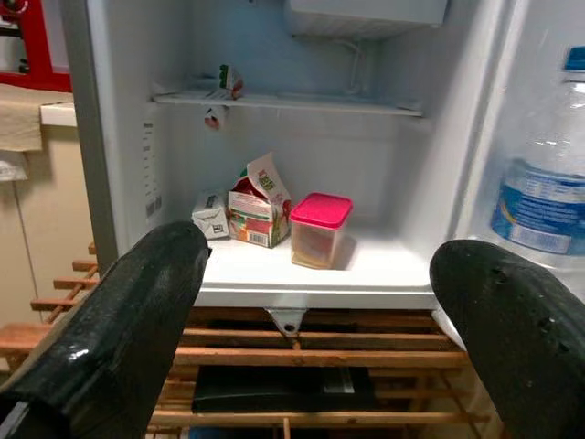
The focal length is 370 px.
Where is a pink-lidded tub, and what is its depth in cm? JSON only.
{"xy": [319, 230], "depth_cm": 43.7}
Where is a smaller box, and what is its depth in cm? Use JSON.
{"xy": [211, 215], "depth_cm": 48.9}
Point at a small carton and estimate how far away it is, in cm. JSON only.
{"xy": [258, 213], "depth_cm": 47.9}
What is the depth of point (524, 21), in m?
0.25
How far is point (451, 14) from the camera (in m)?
0.39
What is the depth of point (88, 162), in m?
0.36
